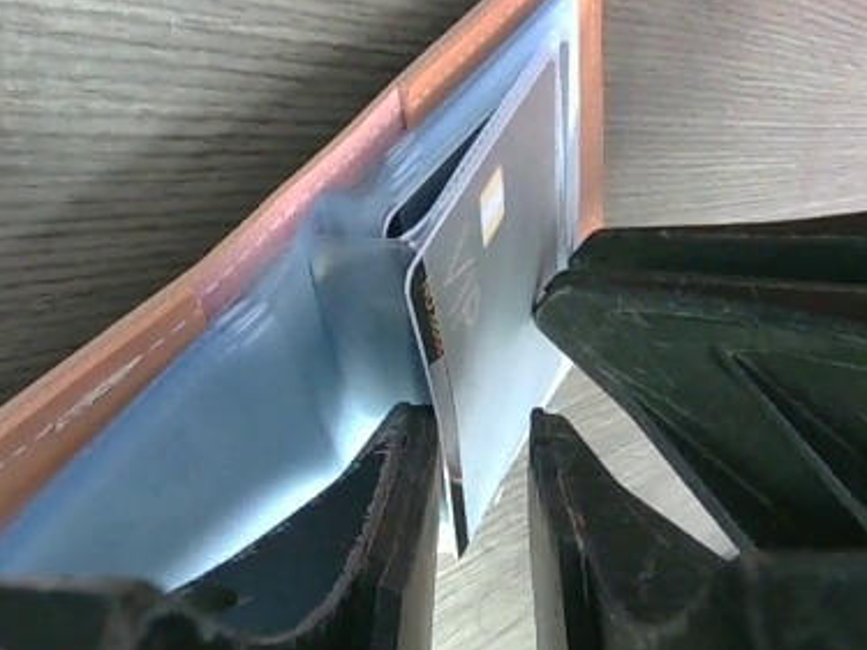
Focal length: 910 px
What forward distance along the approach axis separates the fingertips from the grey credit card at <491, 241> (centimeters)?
Approximately 3.0 cm.
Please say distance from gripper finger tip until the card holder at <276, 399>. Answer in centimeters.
Approximately 3.3 cm.
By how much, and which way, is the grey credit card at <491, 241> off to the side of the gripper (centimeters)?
0.2 cm right.
